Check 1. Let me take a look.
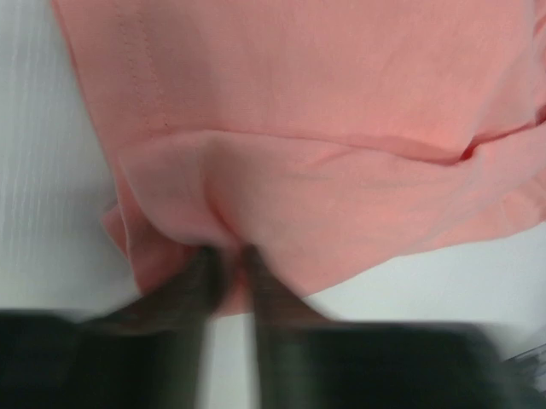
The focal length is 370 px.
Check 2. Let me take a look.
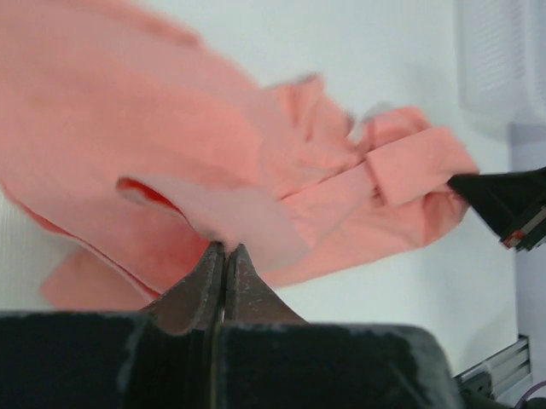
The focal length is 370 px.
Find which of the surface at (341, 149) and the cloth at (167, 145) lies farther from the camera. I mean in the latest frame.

The surface at (341, 149) sits farther back.

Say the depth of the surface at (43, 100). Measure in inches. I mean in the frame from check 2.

8.5 in, roughly.

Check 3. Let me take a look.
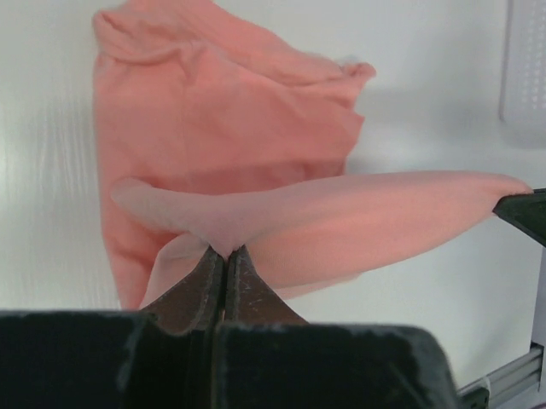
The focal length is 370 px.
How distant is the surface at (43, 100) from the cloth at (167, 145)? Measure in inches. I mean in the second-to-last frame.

The distance is about 3.1 in.

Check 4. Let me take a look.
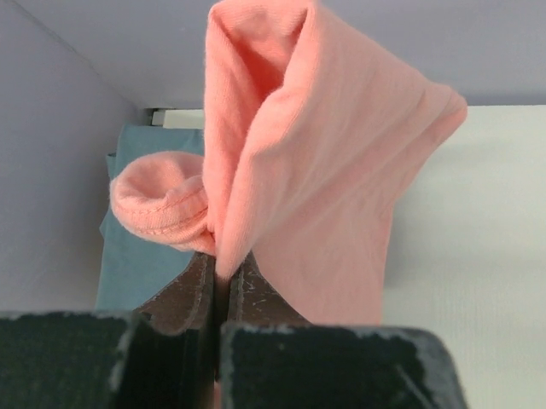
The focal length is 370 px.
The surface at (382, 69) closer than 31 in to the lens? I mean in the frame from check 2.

Yes.

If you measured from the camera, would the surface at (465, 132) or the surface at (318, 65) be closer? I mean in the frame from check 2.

Looks like the surface at (318, 65).

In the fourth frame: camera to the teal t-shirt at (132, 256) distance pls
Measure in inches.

Roughly 15.2 in.

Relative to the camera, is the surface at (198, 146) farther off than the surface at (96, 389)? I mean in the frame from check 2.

Yes.

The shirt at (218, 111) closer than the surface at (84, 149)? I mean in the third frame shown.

No.

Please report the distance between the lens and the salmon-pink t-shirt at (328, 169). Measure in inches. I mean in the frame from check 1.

It's 6.0 in away.

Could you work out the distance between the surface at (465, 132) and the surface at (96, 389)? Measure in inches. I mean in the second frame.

26.8 in

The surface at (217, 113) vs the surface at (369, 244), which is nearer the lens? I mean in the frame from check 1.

Closer: the surface at (217, 113)

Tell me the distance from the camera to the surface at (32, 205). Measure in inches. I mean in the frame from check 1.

The camera is 4.8 in from the surface at (32, 205).

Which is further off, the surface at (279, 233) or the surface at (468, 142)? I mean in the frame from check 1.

Looks like the surface at (468, 142).

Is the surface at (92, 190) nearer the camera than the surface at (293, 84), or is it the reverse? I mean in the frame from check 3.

That would be the surface at (92, 190).

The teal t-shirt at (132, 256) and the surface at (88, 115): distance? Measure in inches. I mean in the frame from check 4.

7.7 in

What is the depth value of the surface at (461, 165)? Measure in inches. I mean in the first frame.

7.6 in from the camera.

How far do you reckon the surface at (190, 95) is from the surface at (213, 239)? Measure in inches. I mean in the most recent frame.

16.5 in

